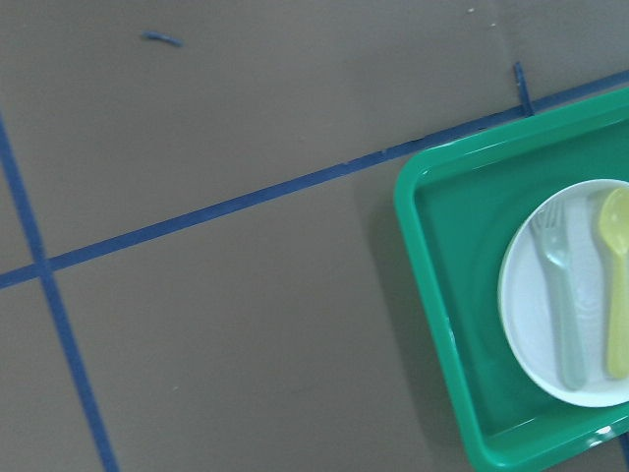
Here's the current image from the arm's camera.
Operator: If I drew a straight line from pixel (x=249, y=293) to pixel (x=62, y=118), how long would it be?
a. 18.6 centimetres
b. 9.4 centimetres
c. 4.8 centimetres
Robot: a
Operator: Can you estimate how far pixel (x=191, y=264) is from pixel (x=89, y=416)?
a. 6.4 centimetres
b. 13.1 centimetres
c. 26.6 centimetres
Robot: b
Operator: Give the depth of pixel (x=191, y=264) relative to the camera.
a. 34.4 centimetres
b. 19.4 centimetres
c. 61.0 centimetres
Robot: a
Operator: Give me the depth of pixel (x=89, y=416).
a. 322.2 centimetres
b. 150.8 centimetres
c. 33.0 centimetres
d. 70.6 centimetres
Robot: c
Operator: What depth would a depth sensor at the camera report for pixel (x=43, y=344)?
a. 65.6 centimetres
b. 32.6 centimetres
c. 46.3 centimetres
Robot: b
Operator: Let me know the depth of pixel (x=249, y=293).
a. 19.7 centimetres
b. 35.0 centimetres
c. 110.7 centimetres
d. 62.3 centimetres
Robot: b
